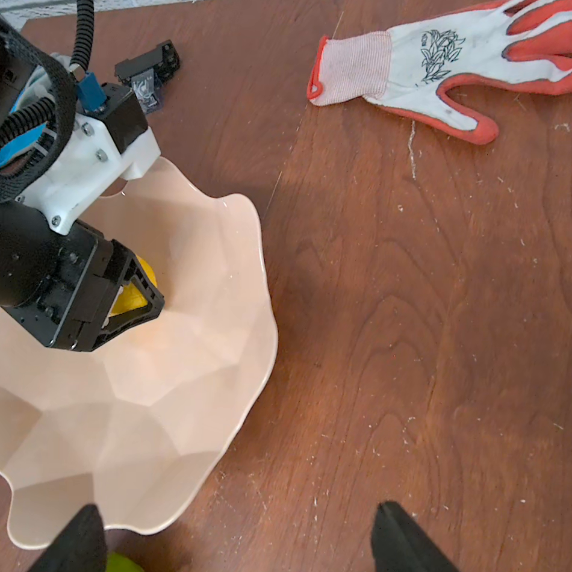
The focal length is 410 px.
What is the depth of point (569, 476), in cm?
21.4
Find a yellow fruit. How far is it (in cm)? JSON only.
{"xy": [130, 299], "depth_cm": 28.8}
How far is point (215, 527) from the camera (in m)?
0.268
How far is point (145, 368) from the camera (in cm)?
32.5
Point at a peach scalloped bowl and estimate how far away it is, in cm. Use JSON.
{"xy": [111, 427], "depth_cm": 30.6}
